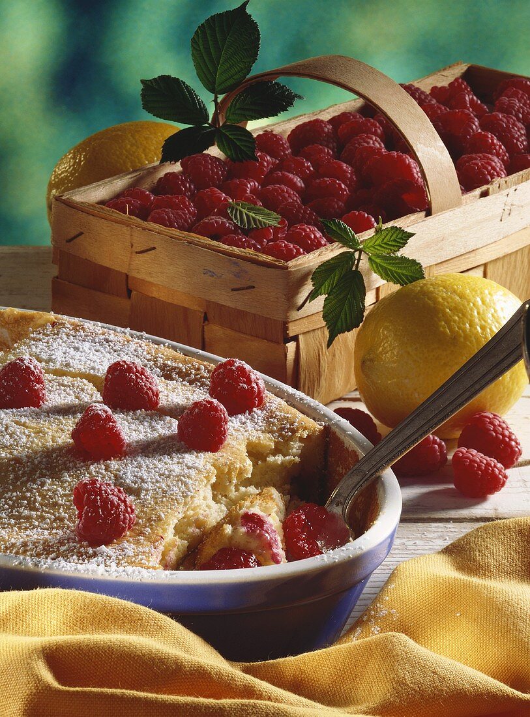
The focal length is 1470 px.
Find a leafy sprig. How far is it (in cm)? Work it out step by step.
Pixel: (351, 277)
Edge pixels: (322, 315), (399, 228)
Size in the image = √((399 − 322)² + (315 − 228)²) = 116 px
Physical size ≈ 5.5 cm
Depth = focal length × physical size / size in the image = 1470 × 5.5 / 116 = 69.7 cm
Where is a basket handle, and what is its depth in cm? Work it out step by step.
Pixel: (387, 106)
Edge pixels: (293, 63), (460, 192)
Size in the image = √((460 − 293)² + (192 − 63)²) = 211 px
Physical size ≈ 10.6 cm
Depth = focal length × physical size / size in the image = 1470 × 10.6 / 211 = 73.8 cm
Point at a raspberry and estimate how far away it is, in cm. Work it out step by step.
Pixel: (313, 531)
Edge pixels: (283, 536), (347, 526)
Size in the image = √((347 − 283)² + (536 − 526)²) = 65 px
Physical size ≈ 2.5 cm
Depth = focal length × physical size / size in the image = 1470 × 2.5 / 65 = 56.5 cm
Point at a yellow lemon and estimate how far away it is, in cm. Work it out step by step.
Pixel: (107, 156)
Edge pixels: (49, 184), (173, 126)
Size in the image = √((173 − 49)² + (184 − 126)²) = 137 px
Physical size ≈ 8.1 cm
Depth = focal length × physical size / size in the image = 1470 × 8.1 / 137 = 86.9 cm
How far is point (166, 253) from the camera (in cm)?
72.0
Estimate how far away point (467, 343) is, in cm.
66.3
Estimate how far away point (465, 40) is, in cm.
112.9
